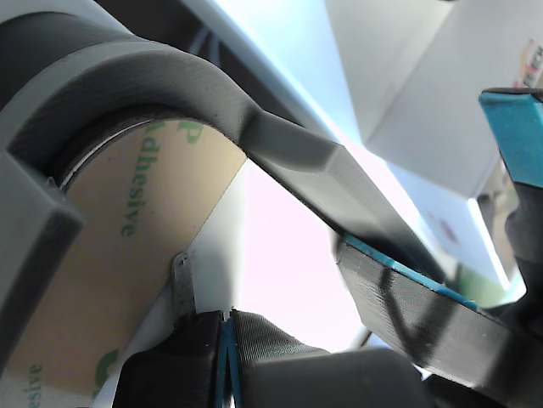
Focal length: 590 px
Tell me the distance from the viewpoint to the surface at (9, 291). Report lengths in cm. 6.8 centimetres
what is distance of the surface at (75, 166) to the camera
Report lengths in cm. 8.6 centimetres
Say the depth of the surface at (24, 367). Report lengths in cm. 9.1 centimetres
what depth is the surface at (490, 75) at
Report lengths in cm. 30.4 centimetres
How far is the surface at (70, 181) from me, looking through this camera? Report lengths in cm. 8.5 centimetres
